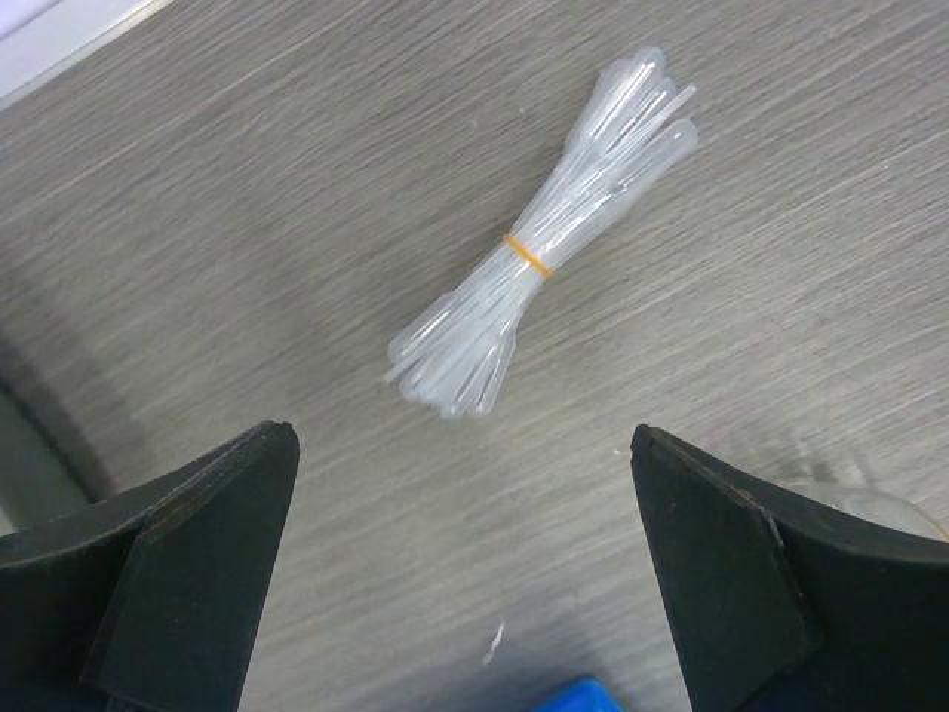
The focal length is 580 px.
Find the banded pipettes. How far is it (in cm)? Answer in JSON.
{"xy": [541, 252], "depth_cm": 22.6}
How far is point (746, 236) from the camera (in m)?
0.243
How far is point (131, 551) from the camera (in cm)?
7.6
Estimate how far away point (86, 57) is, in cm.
25.5
